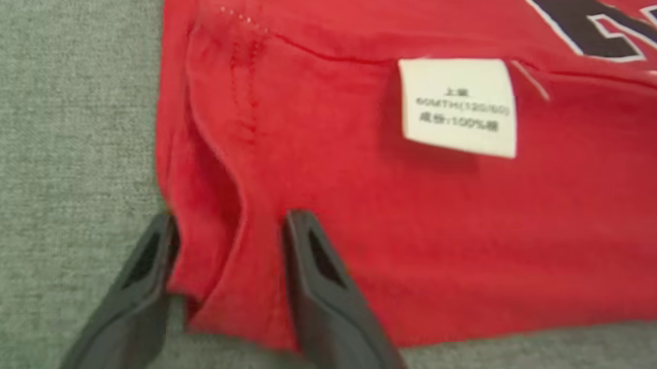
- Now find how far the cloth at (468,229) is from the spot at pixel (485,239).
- Best guess: 0.4 cm.
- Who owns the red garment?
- Can't tell from the photo.
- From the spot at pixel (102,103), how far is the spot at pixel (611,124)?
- Around 13.9 cm.
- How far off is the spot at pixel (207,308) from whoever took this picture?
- The depth is 8.4 cm.
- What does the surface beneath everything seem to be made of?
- It seems to be covered in a woven grey-green fabric.
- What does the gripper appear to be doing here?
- It seems to be gripping a corner of a red garment, perhaps to fold or move it.
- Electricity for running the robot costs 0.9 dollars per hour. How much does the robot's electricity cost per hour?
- 0.9 dollars
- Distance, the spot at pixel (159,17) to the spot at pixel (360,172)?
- They're about 7.7 cm apart.
